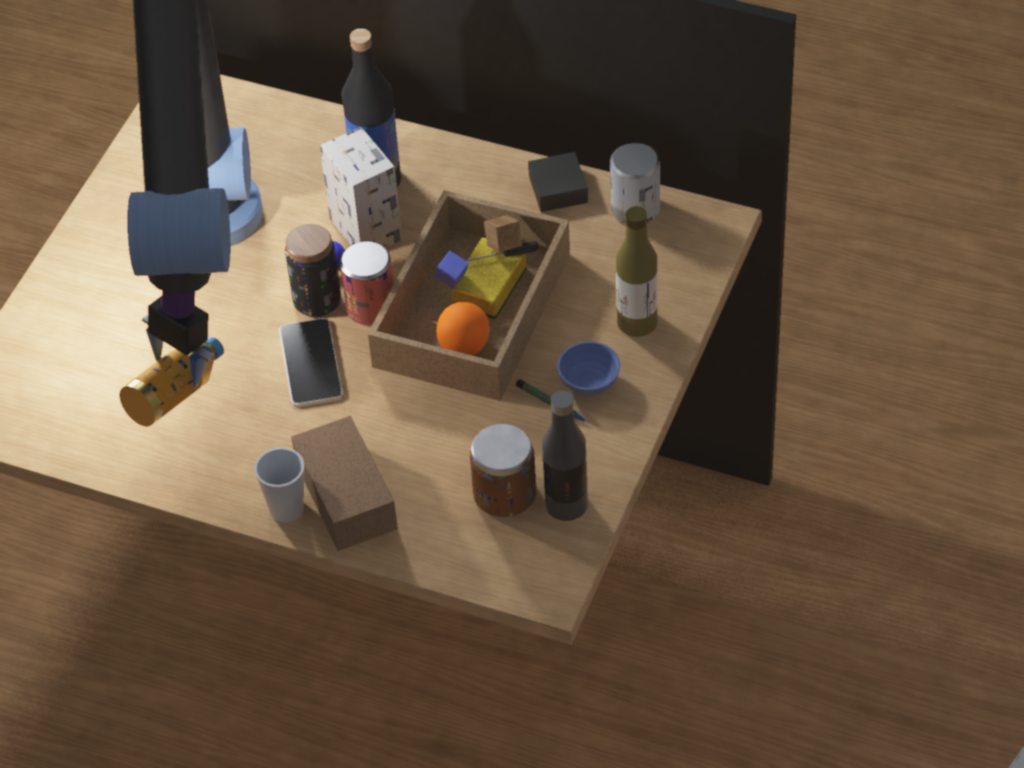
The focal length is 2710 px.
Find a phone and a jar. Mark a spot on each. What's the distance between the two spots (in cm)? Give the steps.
Phone: pixel (310, 362), depth ≈ 395.3 cm
Jar: pixel (312, 270), depth ≈ 393.4 cm
Gap across the image ≈ 13.3 cm
Depth gap = 395.3 - 393.4 = 1.9 cm
Distance = sqrt(gap across the image^2 + depth gap^2) = sqrt(13.3^2 + 1.9^2) = 13.4 cm
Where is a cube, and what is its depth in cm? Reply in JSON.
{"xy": [503, 233], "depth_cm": 399.2}
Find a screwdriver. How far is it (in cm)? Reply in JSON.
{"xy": [514, 251], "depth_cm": 401.3}
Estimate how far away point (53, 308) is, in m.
4.053
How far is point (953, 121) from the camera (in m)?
5.326
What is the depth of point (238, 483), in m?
3.827
